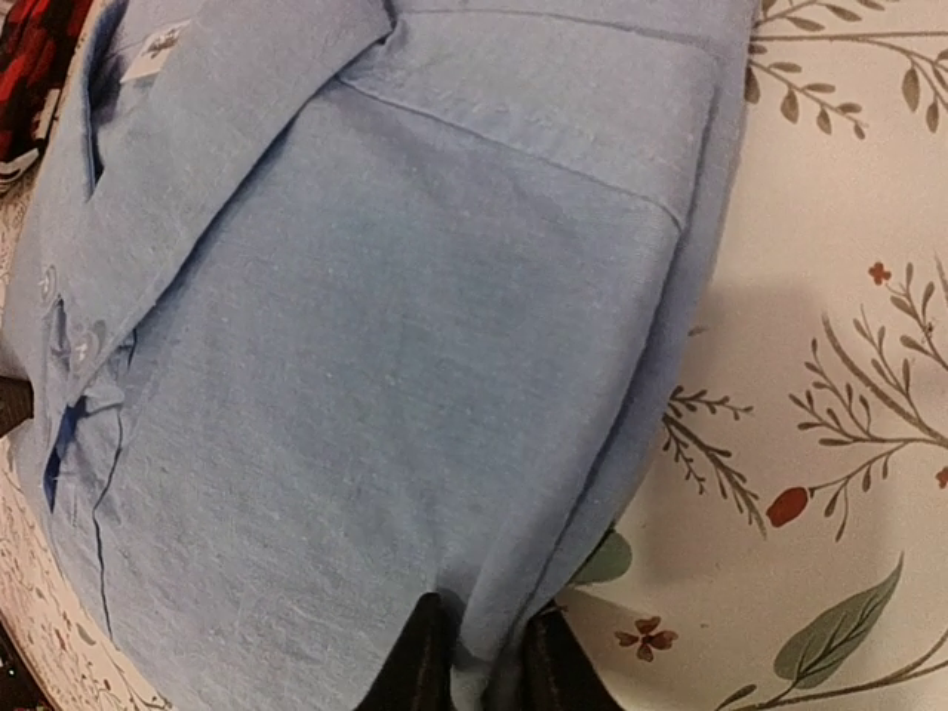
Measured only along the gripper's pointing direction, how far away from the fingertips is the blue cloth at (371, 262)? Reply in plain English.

Along where the gripper points, the separation between its tips and the blue cloth at (371, 262) is 1.6 in.

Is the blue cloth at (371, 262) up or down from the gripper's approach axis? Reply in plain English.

In the gripper's frame, the vertical direction toward the blue cloth at (371, 262) is up.

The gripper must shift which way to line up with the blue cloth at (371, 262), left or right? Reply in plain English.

With respect to the fingers, the blue cloth at (371, 262) is located on the left.

